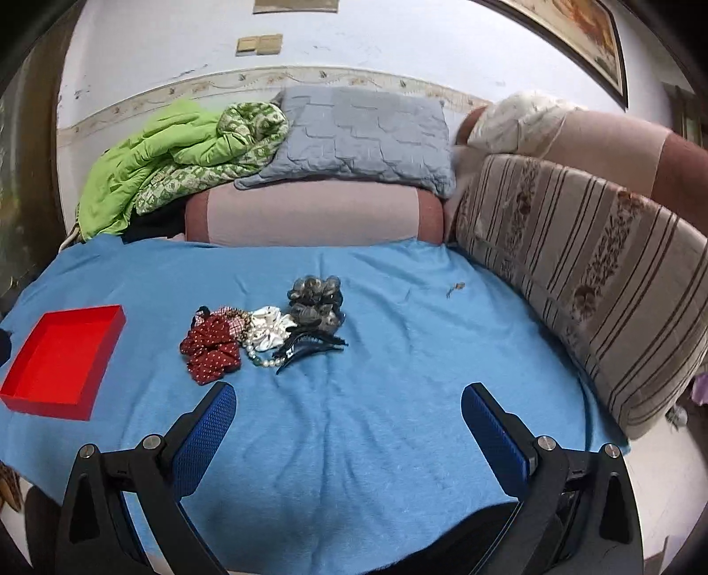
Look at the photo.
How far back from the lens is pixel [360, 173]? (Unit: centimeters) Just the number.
71.8
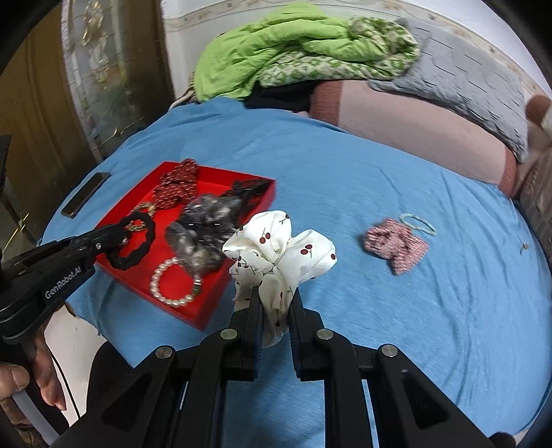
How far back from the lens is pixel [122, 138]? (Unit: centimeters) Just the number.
78.0
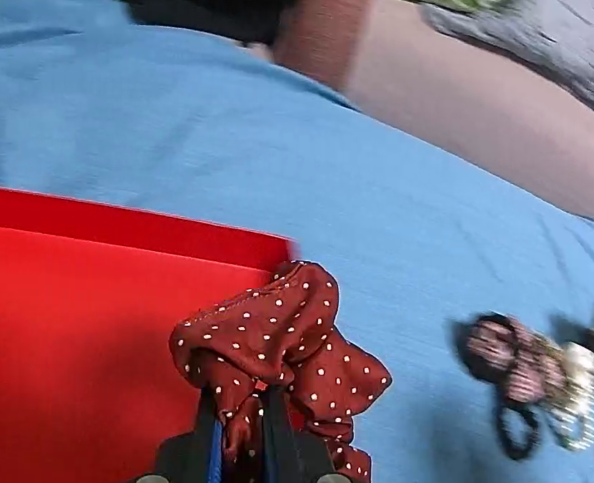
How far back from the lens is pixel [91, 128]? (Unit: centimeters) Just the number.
35.0
